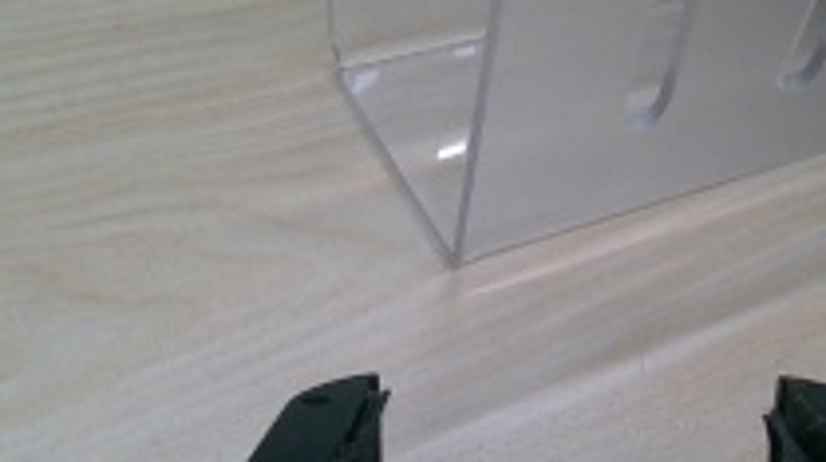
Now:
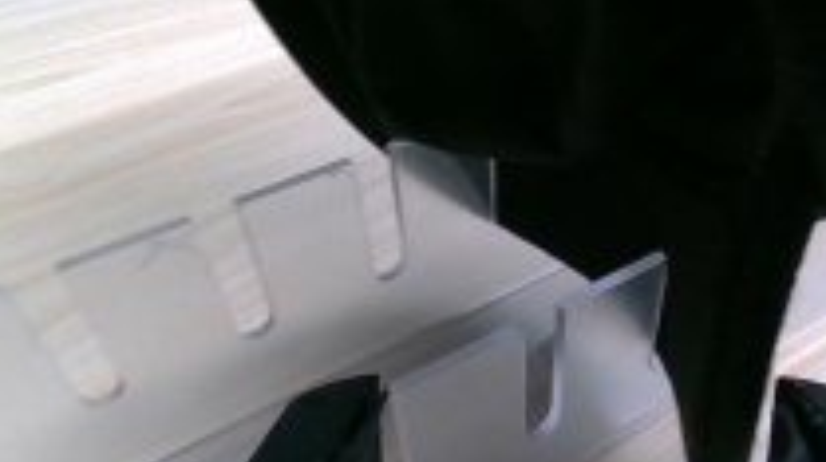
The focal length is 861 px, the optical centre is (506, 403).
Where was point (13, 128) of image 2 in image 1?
out of view
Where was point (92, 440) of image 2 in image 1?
out of view
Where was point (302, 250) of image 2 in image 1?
out of view
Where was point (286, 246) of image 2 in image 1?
out of view
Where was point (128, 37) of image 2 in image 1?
out of view
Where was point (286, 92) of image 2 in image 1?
out of view
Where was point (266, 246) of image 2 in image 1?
out of view
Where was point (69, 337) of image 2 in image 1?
out of view
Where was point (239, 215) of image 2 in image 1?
out of view
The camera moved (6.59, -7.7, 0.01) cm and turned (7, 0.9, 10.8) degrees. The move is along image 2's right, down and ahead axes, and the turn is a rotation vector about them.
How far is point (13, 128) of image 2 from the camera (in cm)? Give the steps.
In image 1: out of view, so can't triangulate
Depth by eye ≈ 31.5 cm
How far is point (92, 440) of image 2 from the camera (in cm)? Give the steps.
In image 1: out of view, so can't triangulate
Depth by eye ≈ 20.2 cm
